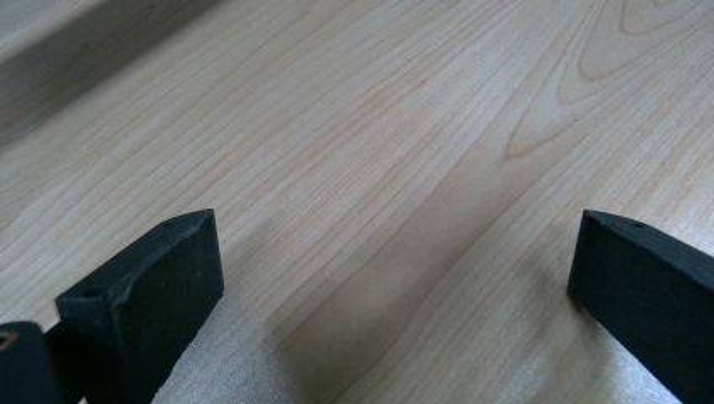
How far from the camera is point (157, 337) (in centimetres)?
6.8

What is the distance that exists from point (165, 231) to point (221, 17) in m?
0.168

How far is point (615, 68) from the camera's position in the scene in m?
0.142

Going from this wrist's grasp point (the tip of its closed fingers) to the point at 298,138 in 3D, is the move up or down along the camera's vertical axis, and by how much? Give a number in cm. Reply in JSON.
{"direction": "up", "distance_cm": 3.3}

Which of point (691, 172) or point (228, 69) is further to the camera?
point (228, 69)

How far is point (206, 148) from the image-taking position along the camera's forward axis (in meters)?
0.153

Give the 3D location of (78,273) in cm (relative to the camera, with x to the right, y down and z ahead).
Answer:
(-10.1, 2.6, 13.1)

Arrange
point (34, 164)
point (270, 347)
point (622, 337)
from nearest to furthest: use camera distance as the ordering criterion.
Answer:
point (622, 337) < point (270, 347) < point (34, 164)

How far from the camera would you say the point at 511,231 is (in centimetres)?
11.5

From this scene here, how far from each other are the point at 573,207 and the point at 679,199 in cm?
3.1

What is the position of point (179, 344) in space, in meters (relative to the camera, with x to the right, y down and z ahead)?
(-0.037, 0.030, 0.076)

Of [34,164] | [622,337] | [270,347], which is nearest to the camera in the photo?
[622,337]

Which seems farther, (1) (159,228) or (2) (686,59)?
(2) (686,59)

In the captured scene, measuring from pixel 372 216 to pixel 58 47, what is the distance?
22.1 cm

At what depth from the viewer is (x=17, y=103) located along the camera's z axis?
0.189m

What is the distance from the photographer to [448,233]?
118 millimetres

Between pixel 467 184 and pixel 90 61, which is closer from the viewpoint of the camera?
pixel 467 184

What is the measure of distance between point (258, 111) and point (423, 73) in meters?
0.073

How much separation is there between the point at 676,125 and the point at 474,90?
69 millimetres

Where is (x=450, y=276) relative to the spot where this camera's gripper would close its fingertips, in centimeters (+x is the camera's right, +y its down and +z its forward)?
(1.9, 1.5, -0.2)

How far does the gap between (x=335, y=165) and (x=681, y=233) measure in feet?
0.363

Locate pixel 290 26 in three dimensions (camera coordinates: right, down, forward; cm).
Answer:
(-3.5, -9.1, 18.8)

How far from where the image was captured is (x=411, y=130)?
142mm

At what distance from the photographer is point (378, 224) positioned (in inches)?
4.86

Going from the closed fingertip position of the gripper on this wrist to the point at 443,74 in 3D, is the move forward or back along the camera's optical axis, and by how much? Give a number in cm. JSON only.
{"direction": "forward", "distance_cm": 4.0}

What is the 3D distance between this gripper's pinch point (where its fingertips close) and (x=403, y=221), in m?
0.011

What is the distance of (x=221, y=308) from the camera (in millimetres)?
117
